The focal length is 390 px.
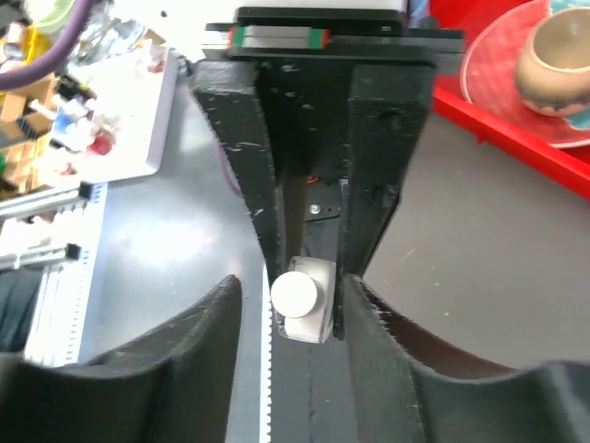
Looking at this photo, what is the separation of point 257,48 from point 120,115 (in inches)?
28.32

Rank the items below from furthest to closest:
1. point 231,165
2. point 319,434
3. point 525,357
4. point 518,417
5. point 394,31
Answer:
point 319,434
point 525,357
point 231,165
point 394,31
point 518,417

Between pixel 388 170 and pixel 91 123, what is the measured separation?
0.74 meters

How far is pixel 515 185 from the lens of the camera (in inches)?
18.36

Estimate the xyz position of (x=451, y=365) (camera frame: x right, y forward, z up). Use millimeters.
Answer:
(28, 69, -26)

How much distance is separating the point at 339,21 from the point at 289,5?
0.050 feet

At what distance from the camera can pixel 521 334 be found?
1.354 feet

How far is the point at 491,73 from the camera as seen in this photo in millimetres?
503

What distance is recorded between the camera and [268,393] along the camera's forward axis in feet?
1.61

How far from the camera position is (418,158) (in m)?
0.53

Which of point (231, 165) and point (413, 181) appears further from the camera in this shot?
point (413, 181)

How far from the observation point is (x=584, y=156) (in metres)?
0.45

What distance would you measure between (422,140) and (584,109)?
0.18 m

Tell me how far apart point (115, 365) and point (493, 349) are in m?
0.44

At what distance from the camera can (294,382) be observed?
19.13 inches

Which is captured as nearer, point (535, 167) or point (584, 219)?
point (584, 219)

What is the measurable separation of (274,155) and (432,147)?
17.27 inches

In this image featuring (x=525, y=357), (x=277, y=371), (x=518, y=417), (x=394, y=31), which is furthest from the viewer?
(x=277, y=371)

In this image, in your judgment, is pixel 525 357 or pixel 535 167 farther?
pixel 535 167

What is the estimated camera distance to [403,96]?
0.10 m

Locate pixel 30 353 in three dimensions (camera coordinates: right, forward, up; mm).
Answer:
(-463, 683, -231)

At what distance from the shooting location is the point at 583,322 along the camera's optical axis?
395mm

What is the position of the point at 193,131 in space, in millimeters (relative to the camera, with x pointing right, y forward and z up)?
(-183, 713, 162)
